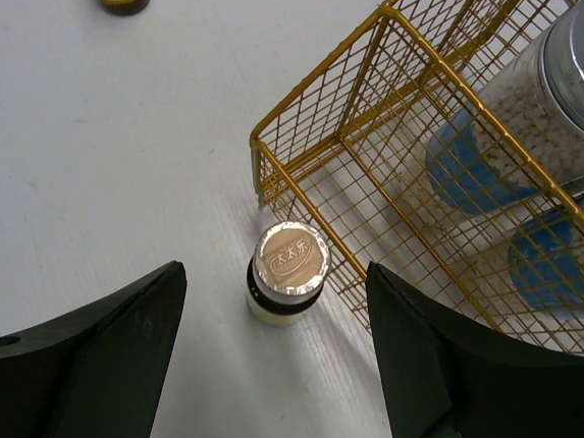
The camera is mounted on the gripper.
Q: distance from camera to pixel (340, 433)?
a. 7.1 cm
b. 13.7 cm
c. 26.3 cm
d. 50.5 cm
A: c
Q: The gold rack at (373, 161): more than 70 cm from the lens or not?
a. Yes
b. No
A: b
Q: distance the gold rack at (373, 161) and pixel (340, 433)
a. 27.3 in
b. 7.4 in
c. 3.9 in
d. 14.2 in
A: b
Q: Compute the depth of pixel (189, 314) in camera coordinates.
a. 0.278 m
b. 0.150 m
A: a
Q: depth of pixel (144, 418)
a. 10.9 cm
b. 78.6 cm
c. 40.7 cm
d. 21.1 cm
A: a
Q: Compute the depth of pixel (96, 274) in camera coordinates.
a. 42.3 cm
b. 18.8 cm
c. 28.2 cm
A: c
